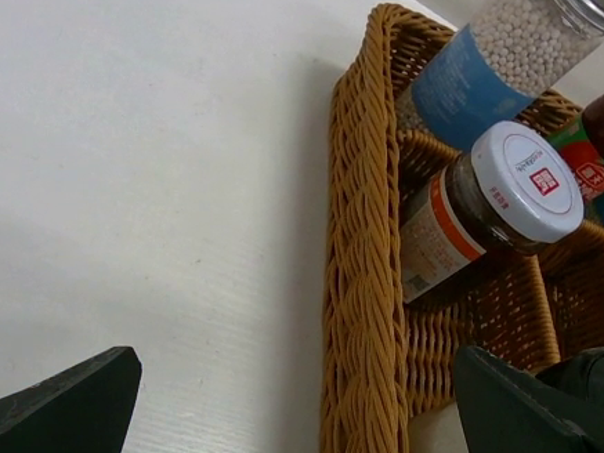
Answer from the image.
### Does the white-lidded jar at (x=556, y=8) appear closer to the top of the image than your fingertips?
Yes.

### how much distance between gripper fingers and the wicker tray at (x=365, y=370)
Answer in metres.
Distance is 0.078 meters.

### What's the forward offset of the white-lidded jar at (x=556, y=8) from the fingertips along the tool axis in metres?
0.184 meters along the approach axis.

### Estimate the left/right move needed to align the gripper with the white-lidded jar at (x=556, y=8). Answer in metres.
I'd say 0.121 meters right.

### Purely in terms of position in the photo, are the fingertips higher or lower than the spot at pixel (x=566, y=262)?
The fingertips are lower in the photo.

